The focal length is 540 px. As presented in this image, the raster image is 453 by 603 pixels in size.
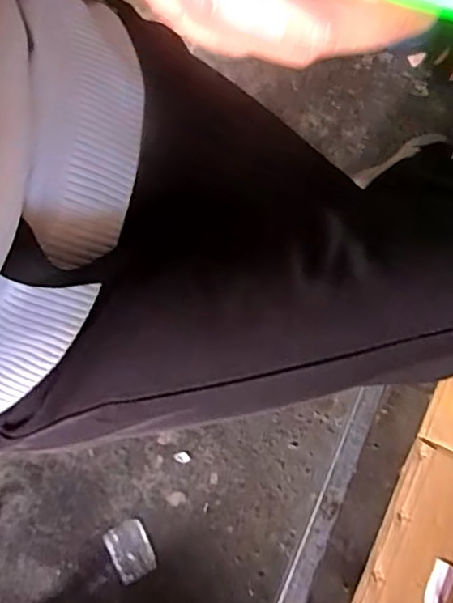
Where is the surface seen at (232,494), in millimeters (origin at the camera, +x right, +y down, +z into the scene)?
(17, 327, 993)

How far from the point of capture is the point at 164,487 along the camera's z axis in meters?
1.007

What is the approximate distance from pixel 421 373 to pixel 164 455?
676 mm

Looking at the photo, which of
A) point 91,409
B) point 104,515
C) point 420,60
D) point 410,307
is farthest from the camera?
point 104,515

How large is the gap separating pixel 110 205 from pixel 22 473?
0.826m

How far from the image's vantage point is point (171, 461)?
1.002 meters

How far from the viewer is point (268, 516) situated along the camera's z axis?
3.223 ft

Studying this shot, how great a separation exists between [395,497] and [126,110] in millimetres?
723

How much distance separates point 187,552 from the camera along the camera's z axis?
3.361 feet

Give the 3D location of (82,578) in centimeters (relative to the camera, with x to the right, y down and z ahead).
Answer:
(-23.6, 46.1, 102.6)

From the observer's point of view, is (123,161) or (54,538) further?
(54,538)

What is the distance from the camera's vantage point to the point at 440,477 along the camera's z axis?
0.824 meters

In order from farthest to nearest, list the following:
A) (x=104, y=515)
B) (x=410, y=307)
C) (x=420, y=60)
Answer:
1. (x=104, y=515)
2. (x=420, y=60)
3. (x=410, y=307)

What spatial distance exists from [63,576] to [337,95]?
97.2cm

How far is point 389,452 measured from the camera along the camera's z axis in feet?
3.154

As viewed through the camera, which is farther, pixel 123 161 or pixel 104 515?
pixel 104 515

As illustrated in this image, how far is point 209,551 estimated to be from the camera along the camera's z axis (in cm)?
101.2

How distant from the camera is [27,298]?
0.334 meters

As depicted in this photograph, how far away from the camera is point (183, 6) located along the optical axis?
0.424ft

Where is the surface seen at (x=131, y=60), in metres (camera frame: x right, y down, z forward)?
(-0.066, -0.170, 0.369)

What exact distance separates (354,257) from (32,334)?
206 mm

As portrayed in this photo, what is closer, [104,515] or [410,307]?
[410,307]

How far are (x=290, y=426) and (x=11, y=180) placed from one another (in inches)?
31.01
